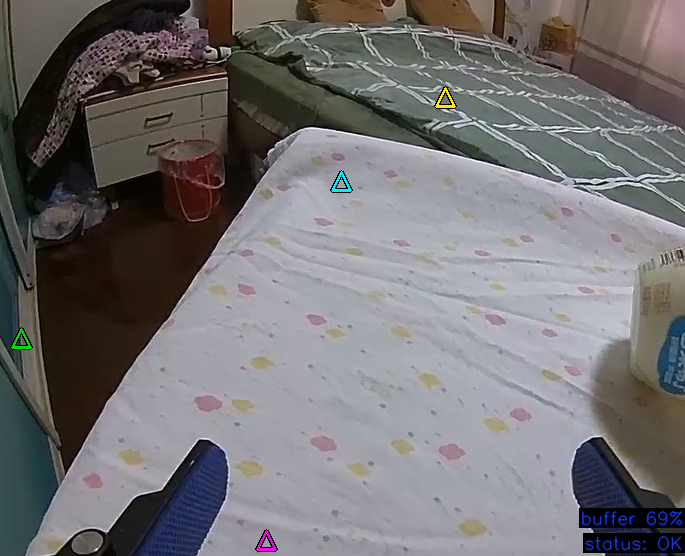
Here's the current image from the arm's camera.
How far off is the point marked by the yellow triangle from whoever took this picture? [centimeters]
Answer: 127.2
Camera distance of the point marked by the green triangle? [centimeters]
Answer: 107.1
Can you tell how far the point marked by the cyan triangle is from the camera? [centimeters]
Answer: 31.8
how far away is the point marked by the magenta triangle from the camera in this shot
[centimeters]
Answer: 13.3
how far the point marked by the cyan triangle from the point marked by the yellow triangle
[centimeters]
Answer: 110.7
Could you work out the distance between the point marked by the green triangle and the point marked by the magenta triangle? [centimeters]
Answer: 130.2
